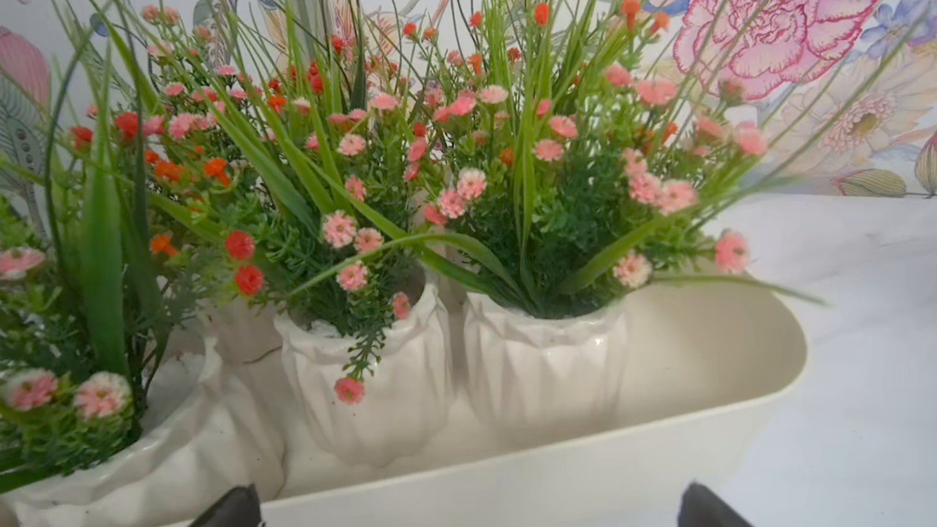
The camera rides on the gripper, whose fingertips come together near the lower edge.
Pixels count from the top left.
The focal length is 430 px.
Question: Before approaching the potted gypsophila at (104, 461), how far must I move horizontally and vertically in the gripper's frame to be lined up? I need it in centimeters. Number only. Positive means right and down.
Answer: -12.9, 3.6

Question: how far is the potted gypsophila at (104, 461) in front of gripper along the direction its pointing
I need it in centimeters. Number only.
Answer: 4.4

